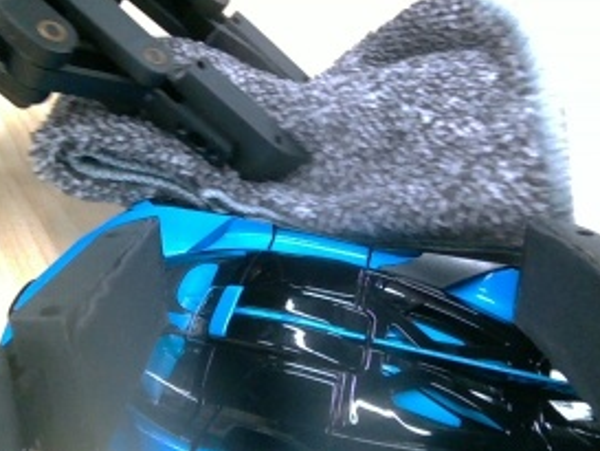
distance camera the cloth at (418, 144)
Answer in a sentence. I'd say 114 millimetres.
Which one is less deep in the scene, the surface at (383, 201) or the car at (330, 386)? Answer in a sentence. Pretty sure it's the car at (330, 386).
Can you estimate how far the car at (330, 386) is from the cloth at (418, 144)? Tell me briefly. Roughly 60 millimetres.
Could you estimate how far the surface at (308, 190) is from the camera? Tell me briefly. Approximately 127 millimetres.
Taking depth into account, what's the distance between the surface at (570, 405) and the surface at (308, 190)? Tell me briefly. About 75 millimetres apart.
Give me the range from the camera to the surface at (357, 254). Answer in a sentence. The surface at (357, 254) sits about 112 millimetres away.
What depth does the camera see the surface at (590, 401) at? Answer in a sentence. Its depth is about 69 millimetres.
Could you work out the distance between the surface at (383, 201) and the surface at (51, 421)? Tell me briefly. Estimated: 79 millimetres.
